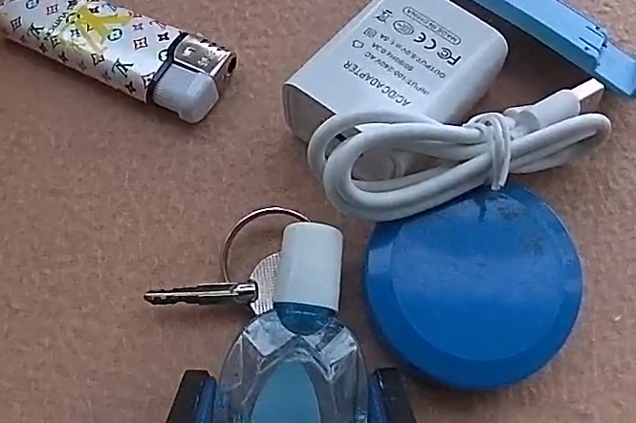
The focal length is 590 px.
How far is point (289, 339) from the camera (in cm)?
11.1
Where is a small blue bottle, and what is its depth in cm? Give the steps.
Position in the image: (288, 414)
Edge pixels: (230, 348), (365, 367)
Span in the image = sqrt((365 - 230)^2 + (367 - 348)^2) = 136 px
True span ≈ 2.7 cm
Distance = focal length * true span / span in the image = 590 * 2.7 / 136 = 11.7 cm
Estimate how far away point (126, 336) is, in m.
0.134
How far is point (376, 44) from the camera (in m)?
0.133
